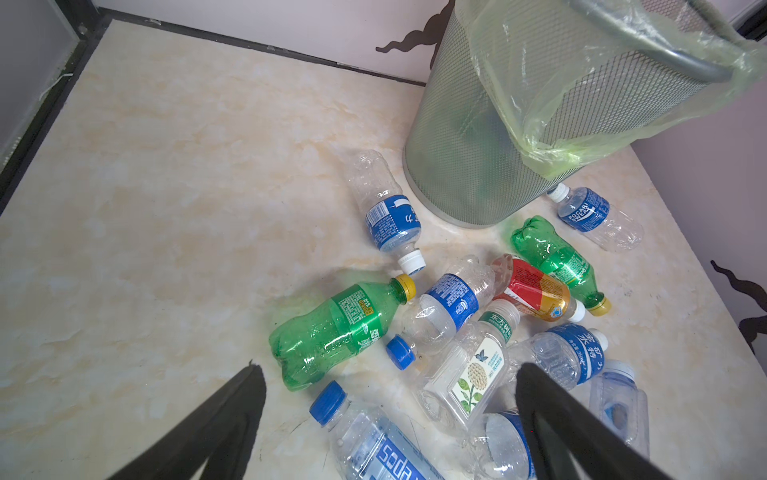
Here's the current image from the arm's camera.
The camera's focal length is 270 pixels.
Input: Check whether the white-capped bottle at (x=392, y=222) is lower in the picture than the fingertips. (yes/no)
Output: No.
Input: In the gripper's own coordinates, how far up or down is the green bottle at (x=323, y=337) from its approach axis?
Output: 0.112 m down.
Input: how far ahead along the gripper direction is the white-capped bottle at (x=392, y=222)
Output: 0.230 m.
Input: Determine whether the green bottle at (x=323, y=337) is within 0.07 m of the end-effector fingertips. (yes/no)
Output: No.
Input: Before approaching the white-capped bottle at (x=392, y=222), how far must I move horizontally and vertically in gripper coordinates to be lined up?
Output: 0.009 m to the right / 0.051 m down.
